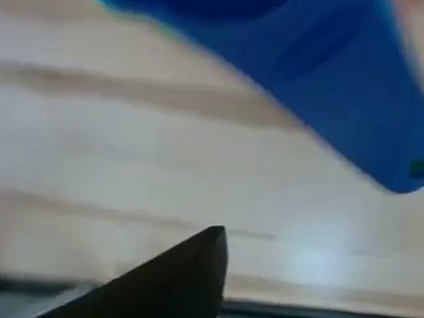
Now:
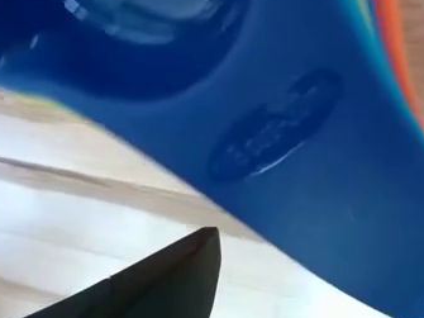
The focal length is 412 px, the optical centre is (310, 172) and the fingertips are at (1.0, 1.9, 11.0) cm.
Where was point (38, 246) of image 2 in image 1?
[54, 153]
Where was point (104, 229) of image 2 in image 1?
[118, 129]
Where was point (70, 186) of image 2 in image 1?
[80, 87]
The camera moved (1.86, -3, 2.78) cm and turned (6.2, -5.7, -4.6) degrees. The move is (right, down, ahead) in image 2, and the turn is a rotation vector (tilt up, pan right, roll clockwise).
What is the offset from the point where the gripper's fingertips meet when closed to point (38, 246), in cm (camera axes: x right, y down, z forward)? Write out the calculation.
Match in image 1: (54, 153)
Lens distortion: small
With the camera's turn undone = (54, 153) rotated by (-6.2, 5.7, 4.6) degrees = (108, 180)
Disparity in x = 108 − 38 = 70 px
Pixels from centre = 108 − 310 = -202 px
Depth = (focal length × move right − pixels from centre × move ahead) / disparity = (412 × 1.86 − (-202) × 2.78) / 70 = (766.32 − (-561.56)) / 70 = 1327.88 / 70 = 19.0 cm
Right of the camera ≈ -12.7 cm
Down from the camera ≈ 3.4 cm
From the fingertips = (right, down, depth) − fingertips = (-12.7, 3.4, 19.0) − (1.0, 1.9, 11.0) = (-13.7, 1.5, 8.0) cm
Would closing now pinch that exact spot? no
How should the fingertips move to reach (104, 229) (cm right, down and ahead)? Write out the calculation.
Match in image 1: (118, 129)
Lens distortion: small
With the camera's turn undone = (118, 129) rotated by (-6.2, 5.7, 4.6) degrees = (169, 162)
Disparity in y = 162 − 229 = -67 px
Pixels from centre = 162 − 172 = -10 px
Depth = (focal length × move down − pixels from centre × move ahead) / disparity = (412 × (-3) − (-10) × 2.78) / (-67) = (-1236 − (-27.8)) / (-67) = -1208.2 / (-67) = 18.0 cm
Right of the camera = (x − centre x) × depth / focal length = (104 − 310) × 18.0 / 412 = -9.0 cm
Down from the camera = (y − centre y) × depth / focal length = (229 − 172) × 18.0 / 412 = 2.5 cm
From the fingertips = (right, down, depth) − fingertips = (-9.0, 2.5, 18.0) − (1.0, 1.9, 11.0) = (-10.0, 0.6, 7.0) cm
Would closing now pinch that exact spot? no
